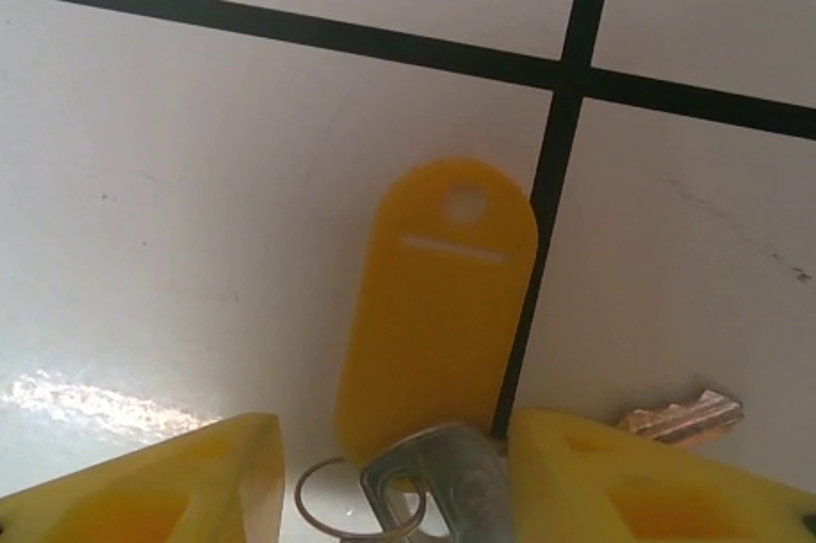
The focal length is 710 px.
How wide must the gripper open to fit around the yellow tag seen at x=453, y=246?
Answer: 2.2 cm, roughly.
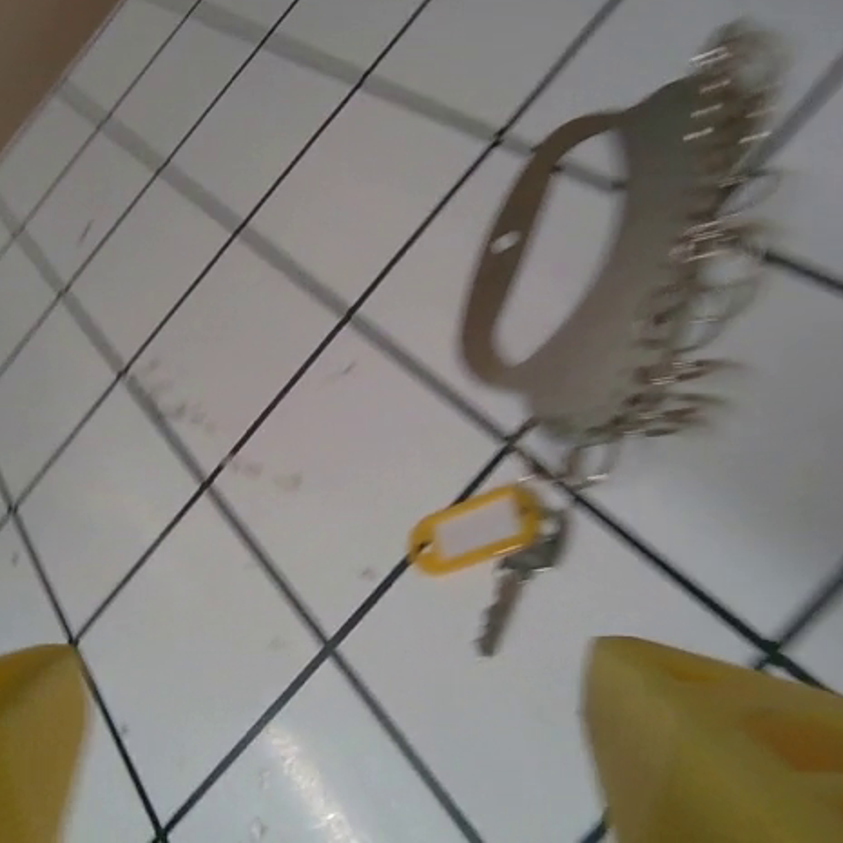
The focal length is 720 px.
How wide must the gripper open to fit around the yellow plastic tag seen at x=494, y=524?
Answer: 2.2 cm, roughly.
